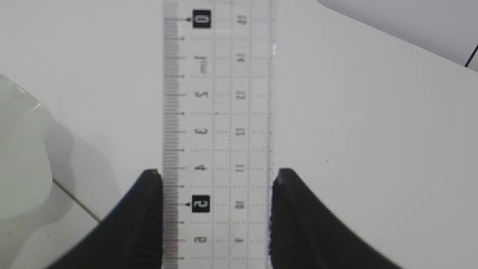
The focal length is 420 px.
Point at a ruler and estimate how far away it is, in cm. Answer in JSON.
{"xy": [218, 75], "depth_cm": 12.1}
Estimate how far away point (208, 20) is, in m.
0.12
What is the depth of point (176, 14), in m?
0.12
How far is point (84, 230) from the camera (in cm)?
29.1
